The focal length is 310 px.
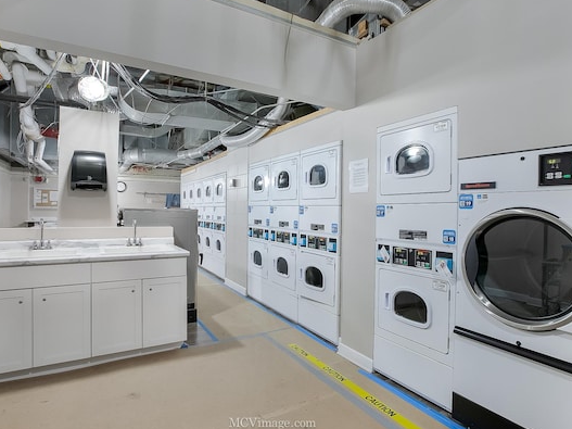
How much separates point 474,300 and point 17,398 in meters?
3.32

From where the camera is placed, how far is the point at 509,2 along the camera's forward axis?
1961 mm

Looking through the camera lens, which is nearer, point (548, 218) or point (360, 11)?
point (548, 218)

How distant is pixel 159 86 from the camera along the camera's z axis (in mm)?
4316

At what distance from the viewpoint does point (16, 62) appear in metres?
3.62

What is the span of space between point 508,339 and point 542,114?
4.26ft

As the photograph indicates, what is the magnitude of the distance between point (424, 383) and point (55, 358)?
2986 mm

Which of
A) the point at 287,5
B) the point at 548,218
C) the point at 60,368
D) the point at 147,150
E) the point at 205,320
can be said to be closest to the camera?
the point at 548,218

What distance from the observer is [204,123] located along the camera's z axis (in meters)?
4.84

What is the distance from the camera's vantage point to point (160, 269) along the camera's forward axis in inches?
118

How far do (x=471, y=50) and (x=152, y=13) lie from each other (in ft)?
7.16

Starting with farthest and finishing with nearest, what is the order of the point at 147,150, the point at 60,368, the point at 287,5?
the point at 147,150 > the point at 287,5 > the point at 60,368

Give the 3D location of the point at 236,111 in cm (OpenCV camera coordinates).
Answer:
(-59, -121, 363)

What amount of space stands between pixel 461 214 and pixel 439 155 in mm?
461

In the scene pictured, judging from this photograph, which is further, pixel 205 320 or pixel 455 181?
pixel 205 320

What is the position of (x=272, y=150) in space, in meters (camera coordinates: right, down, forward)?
(-0.19, -0.91, 4.44)

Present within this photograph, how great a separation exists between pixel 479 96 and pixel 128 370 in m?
3.47

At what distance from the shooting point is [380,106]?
2.77 m

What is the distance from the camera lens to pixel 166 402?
2.25 m

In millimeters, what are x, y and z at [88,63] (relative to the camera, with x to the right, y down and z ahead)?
(-2213, -1686, 3386)

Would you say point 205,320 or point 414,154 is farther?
point 205,320

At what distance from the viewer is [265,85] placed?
2.56 meters

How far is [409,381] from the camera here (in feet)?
8.12
